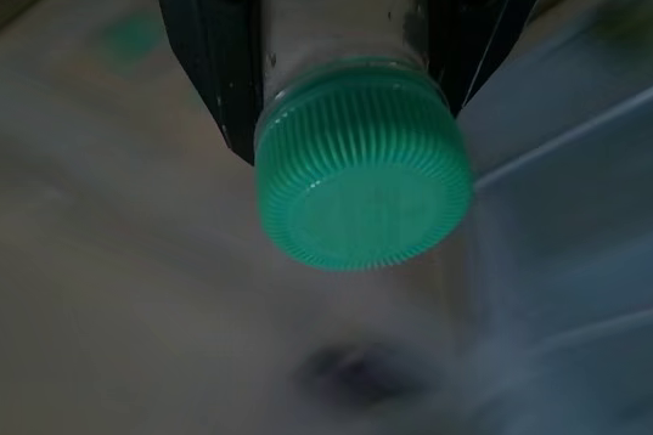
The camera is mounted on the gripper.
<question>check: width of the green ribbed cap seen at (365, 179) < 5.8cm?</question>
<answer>Yes</answer>
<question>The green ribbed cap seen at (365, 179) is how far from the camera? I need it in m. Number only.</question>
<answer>0.064</answer>
